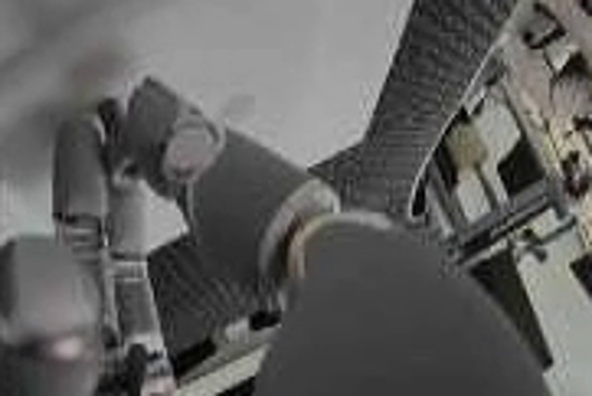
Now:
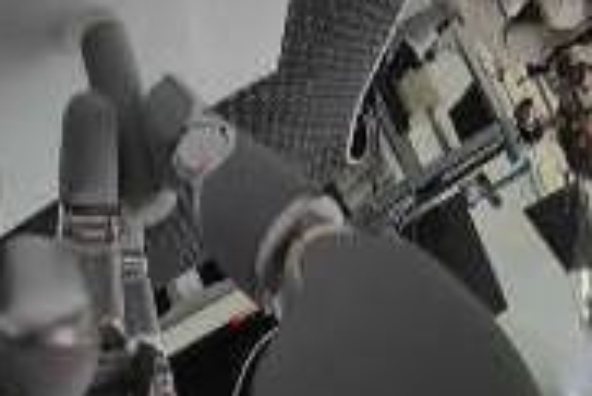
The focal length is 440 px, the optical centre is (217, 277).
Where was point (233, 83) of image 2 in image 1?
[325, 152]
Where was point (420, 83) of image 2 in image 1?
[468, 137]
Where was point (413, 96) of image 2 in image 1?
[462, 150]
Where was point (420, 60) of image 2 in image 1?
[469, 115]
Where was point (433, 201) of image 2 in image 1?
[481, 255]
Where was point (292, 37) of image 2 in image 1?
[378, 112]
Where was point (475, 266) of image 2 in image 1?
[523, 320]
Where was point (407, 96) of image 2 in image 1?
[456, 150]
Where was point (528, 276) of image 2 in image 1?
[574, 333]
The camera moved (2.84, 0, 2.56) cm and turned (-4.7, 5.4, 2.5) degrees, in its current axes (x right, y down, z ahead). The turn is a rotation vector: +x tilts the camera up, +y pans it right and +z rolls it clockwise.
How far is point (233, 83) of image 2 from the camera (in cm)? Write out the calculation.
In image 1: (325, 152)
Lens distortion: too large to triangulate
Estimated depth ~ 22.3 cm
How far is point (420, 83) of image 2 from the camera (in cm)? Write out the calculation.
In image 1: (468, 137)
Lens distortion: too large to triangulate
Estimated depth ~ 119.1 cm
